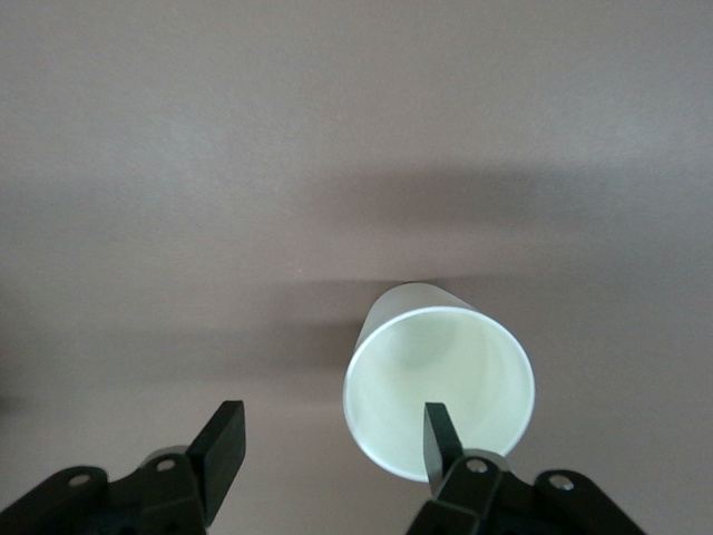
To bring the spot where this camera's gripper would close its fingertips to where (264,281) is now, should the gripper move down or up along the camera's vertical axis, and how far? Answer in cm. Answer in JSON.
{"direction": "up", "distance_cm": 5.7}

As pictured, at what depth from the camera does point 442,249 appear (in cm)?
24.3

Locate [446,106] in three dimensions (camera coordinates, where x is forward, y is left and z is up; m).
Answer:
(0.226, -0.045, 0.087)

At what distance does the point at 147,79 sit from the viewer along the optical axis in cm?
22.0

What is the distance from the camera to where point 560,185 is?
23.6 centimetres

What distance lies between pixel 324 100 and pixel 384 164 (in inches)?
1.78

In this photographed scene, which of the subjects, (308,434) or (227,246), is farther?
(308,434)

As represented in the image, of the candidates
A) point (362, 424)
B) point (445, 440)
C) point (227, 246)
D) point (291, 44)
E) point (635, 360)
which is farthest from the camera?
point (635, 360)

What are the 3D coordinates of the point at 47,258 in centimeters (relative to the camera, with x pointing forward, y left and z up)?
(23.9, 17.5, 0.8)

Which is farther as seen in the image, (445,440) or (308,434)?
(308,434)

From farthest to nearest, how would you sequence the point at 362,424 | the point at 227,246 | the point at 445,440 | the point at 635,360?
the point at 635,360
the point at 227,246
the point at 362,424
the point at 445,440

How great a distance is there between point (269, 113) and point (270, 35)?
1.48 inches

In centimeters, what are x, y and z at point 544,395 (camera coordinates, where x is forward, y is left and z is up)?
(26.4, -11.3, -7.5)

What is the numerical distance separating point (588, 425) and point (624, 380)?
0.04 m

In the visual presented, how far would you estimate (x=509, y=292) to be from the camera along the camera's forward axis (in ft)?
0.82

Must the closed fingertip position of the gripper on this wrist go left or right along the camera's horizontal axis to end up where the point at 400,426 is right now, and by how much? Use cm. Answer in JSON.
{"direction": "right", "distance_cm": 3.0}

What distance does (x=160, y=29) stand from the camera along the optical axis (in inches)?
8.46

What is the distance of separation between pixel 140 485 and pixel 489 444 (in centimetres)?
13.6

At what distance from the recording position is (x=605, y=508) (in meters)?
0.10

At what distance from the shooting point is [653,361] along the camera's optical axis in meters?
0.26

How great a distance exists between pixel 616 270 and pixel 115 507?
25.9cm

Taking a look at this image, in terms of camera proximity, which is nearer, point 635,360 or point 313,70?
point 313,70

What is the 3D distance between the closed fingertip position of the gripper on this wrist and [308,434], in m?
0.11

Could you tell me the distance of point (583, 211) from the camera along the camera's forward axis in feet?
0.79

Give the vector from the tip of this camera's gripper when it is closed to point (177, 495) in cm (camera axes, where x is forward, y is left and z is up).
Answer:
(-6.3, 3.3, 0.9)

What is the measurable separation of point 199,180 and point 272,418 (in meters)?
0.15

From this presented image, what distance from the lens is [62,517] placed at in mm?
95
